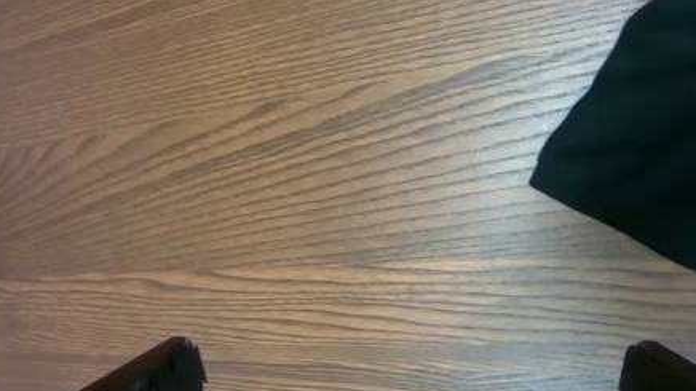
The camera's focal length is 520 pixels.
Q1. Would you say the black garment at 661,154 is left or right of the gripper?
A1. Right

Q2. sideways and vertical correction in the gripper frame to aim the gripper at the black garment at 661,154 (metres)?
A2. 0.130 m to the right, 0.029 m down

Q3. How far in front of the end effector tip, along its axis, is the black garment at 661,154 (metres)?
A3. 0.179 m

